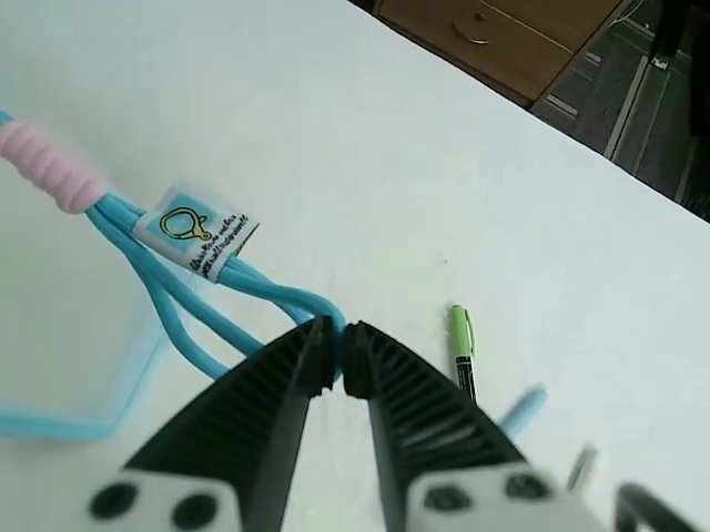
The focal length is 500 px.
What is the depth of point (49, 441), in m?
0.31
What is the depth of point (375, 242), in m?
0.40
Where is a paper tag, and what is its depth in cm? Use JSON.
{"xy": [195, 232], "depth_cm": 16.8}
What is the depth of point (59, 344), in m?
0.33
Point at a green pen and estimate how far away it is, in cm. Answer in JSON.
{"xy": [459, 320], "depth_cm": 38.4}
